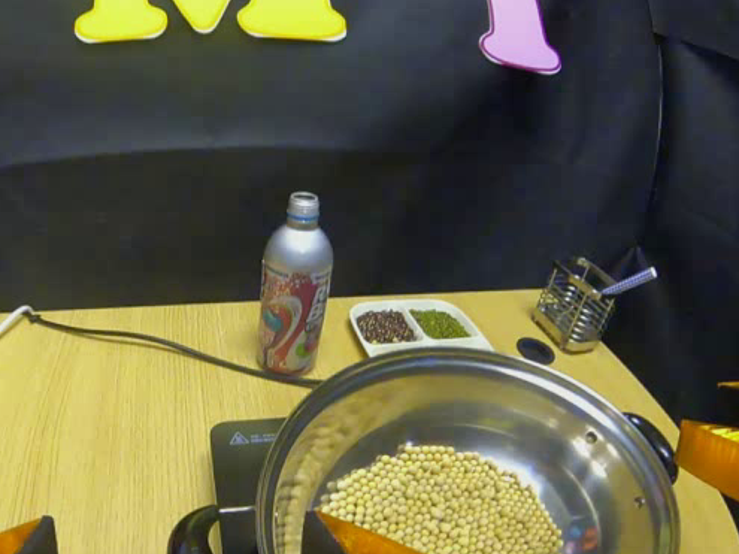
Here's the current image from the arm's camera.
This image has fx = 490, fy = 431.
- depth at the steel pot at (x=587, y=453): 0.294 m
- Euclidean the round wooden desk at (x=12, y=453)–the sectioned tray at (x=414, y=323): 0.422 m
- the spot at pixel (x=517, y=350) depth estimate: 0.543 m
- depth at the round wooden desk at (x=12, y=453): 0.266 m
